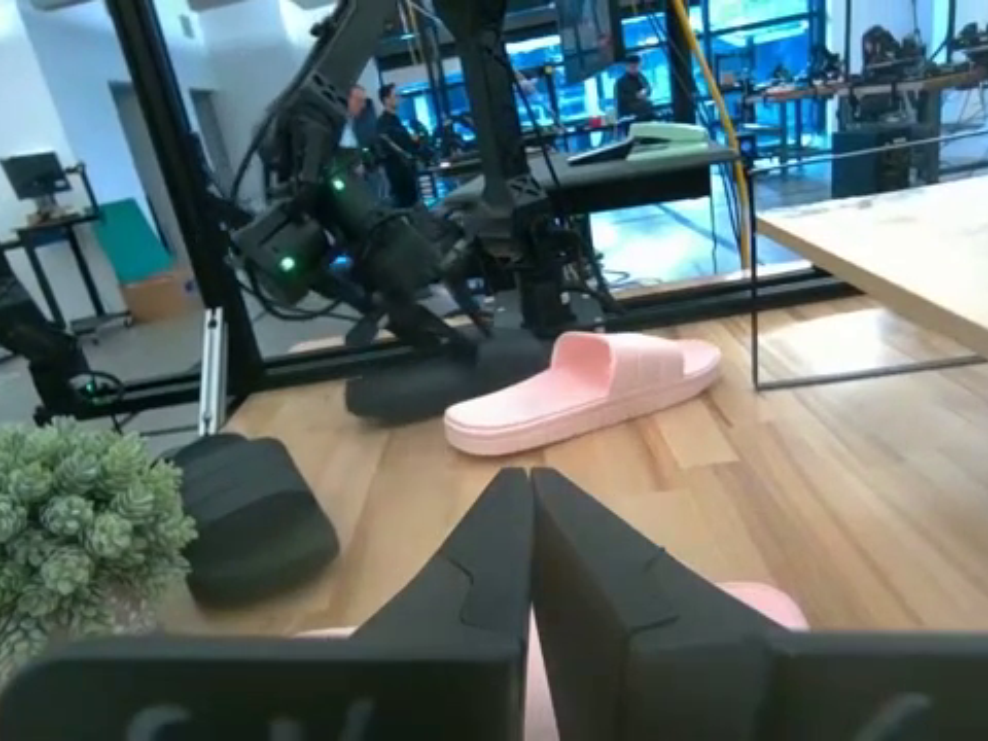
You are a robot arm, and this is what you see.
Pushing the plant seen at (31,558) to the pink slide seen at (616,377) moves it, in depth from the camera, farther
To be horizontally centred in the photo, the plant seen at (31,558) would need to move right.
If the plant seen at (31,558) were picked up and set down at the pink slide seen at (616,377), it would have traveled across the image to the right.
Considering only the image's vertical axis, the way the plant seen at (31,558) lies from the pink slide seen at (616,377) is down.
